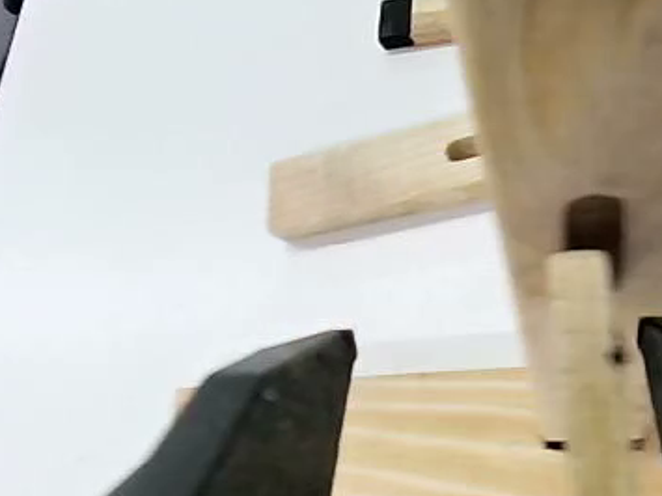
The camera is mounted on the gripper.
Question: What distance separates point <653, 211> from point <414, 179>? (Unit: centimeters) Leave out the unit.
Answer: 17.0

Question: What distance separates point <308, 211> from point <659, 301>? (Unit: centimeters) Leave out the unit.
Answer: 20.0

Question: What distance separates point <30, 6> from point <288, 254>? (Unit: centimeters) Leave out the unit.
Answer: 29.0

Question: Which one is closer to the lens, point <653, 211> or point <30, 6>, in this image?
Answer: point <653, 211>

Question: What's the distance from my viewpoint to point <308, 211>? (Unit: centimeters) Leave out the unit.
Answer: 27.8

